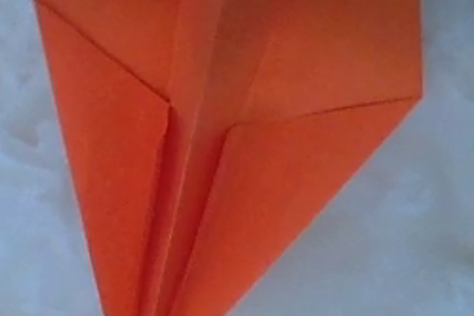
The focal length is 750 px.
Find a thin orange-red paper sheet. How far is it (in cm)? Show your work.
Position in the image: (229, 8)
Edges: (55, 91), (420, 79)
Size in pixels = sqrt((420 - 55)^2 + (91 - 79)^2) = 365 px
True size ≈ 11.0 cm
Distance from the camera = focal length * true size / size in pixels = 750 * 11.0 / 365 = 22.6 cm
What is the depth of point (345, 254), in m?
0.24
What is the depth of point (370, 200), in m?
0.24
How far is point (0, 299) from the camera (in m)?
0.26
